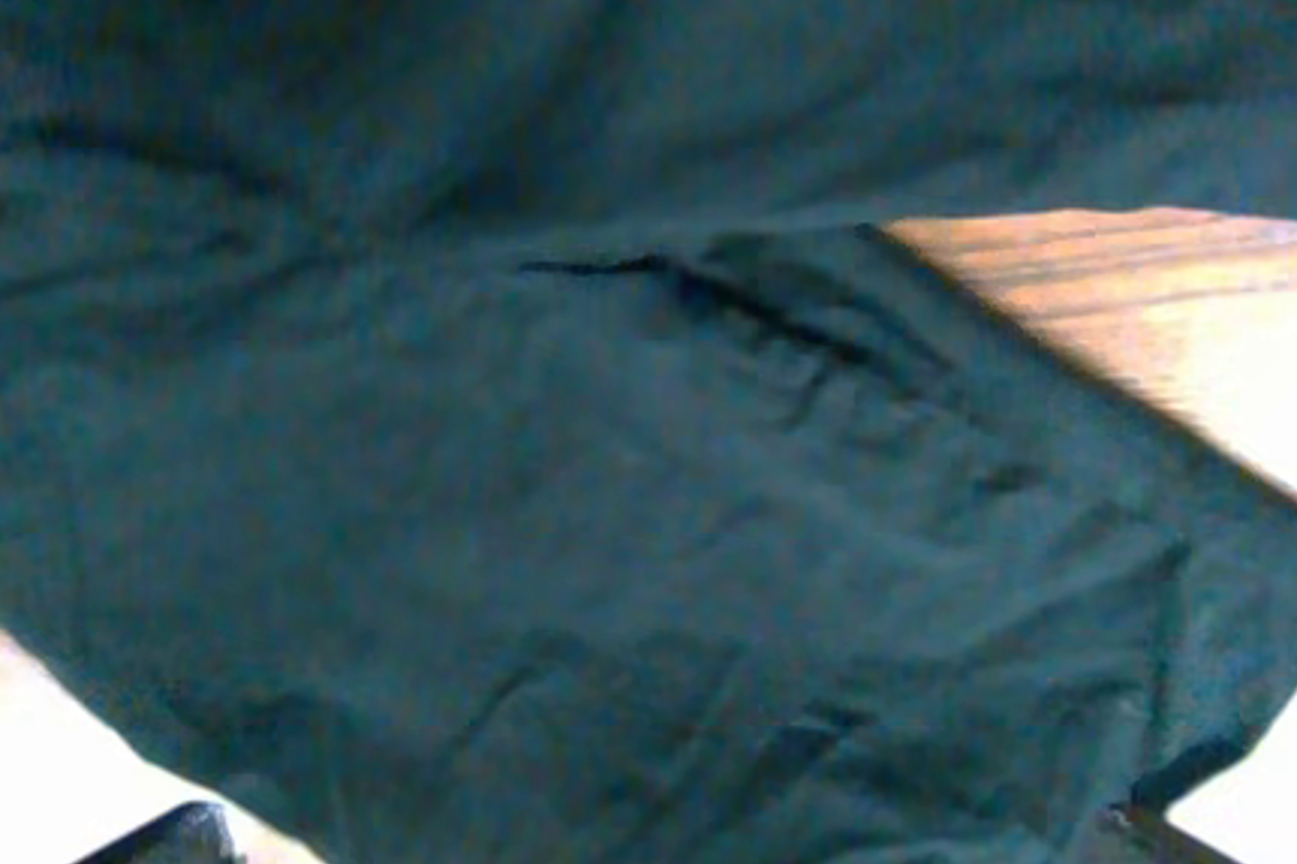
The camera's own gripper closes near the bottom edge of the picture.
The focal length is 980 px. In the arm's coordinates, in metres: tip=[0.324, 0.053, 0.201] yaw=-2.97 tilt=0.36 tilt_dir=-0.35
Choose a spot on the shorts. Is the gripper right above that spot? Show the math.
Shorts: pixel (600, 498)
Going straight down, the gripper lands at: (877, 448)
Error right in the picture ≈ -0.086 m
Error up in the picture ≈ -0.024 m
Picture right, in the arm's axes = (cos(yaw), sin(yaw)) = (cos(-2.97), sin(-2.97)) = (-0.985, -0.171)
Picture up, in the arm's axes = (-sin(yaw), cos(yaw)) = (0.171, -0.985)
Move = error right × picture right + error up × picture up = -0.086 × (-0.985, -0.171) + (-0.024) × (0.171, -0.985) = (0.081, 0.038) m
New position = tip + move = (0.324, 0.053) + (0.081, 0.038) = (0.405, 0.091) m
Length of the move = √(0.081² + 0.038²) = 0.089 m
Lined up (within 0.02 m)? 0.089 ≥ 0.02, so no
